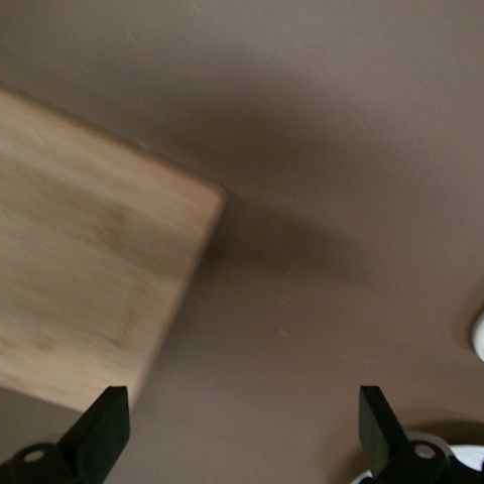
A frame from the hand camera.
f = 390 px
The up/down move of the end effector in its own frame that lines it up with the wooden cutting board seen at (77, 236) is 0.060 meters up.
